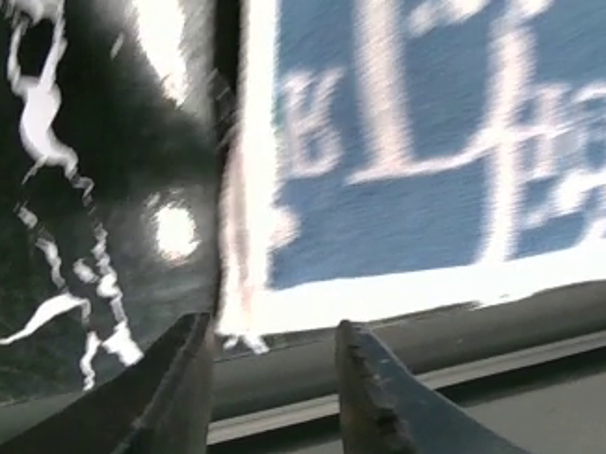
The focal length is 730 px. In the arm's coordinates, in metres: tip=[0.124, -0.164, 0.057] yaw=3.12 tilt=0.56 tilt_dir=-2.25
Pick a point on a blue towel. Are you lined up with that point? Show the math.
Blue towel: pixel (560, 26)
Where the gripper would land: (209, 242)
Error right in the image ≈ 0.102 m
Error up in the image ≈ 0.051 m
Image right, in the arm's axes = (cos(yaw), sin(yaw)) = (cos(3.12), sin(3.12)) = (-1.000, 0.022)
Image up, in the arm's axes = (-sin(yaw), cos(yaw)) = (-0.022, -1.000)
Move = error right × image right + error up × image up = 0.102 × (-1.000, 0.022) + 0.051 × (-0.022, -1.000) = (-0.103, -0.049) m
New position = tip + move = (0.124, -0.164) + (-0.103, -0.049) = (0.021, -0.213) m
Distance to move = √((-0.103)² + (-0.049)²) = 0.114 m
Lined up (within 0.02 m)? 0.114 ≥ 0.02, so no
